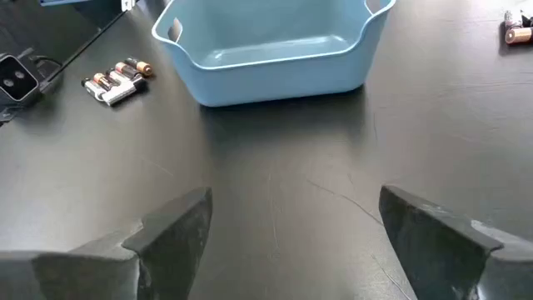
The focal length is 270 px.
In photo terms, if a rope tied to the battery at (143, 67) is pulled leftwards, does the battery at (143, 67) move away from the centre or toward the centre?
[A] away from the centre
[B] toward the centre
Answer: A
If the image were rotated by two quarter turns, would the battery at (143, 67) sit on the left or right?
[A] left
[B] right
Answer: B
